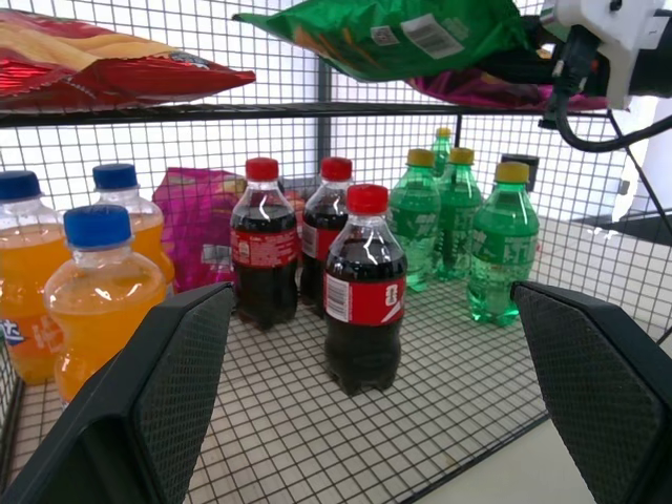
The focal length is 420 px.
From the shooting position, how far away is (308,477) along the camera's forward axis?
0.242 meters

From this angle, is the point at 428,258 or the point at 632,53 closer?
the point at 632,53

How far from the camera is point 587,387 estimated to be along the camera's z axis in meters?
0.073

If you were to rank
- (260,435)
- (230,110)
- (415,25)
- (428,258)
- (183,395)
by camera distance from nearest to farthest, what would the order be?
(183,395)
(230,110)
(415,25)
(260,435)
(428,258)

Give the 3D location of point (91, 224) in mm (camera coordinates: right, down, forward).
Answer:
(-116, -14, 196)

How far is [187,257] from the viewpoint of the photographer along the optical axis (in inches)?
17.21

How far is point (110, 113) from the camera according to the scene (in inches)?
6.83

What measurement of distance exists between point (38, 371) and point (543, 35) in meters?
0.405

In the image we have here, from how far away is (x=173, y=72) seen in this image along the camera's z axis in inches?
6.35

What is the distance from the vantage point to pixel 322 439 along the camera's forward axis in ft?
0.884

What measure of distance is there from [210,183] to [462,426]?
0.381 metres

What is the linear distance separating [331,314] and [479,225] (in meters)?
0.181

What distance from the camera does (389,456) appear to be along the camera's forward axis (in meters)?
0.258

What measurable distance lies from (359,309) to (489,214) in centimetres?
17.7

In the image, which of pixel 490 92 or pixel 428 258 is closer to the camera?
pixel 490 92

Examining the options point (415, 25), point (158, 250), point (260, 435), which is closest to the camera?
point (415, 25)

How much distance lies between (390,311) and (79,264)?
18.8cm

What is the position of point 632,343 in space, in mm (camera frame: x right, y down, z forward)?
(49, 15, 67)

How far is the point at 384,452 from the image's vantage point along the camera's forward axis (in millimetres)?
261

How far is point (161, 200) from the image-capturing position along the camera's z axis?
1.529ft

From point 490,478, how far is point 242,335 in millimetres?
230

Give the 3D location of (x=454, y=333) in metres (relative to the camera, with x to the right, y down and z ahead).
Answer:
(0.114, 0.076, 0.395)

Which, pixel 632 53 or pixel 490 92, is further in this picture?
pixel 490 92
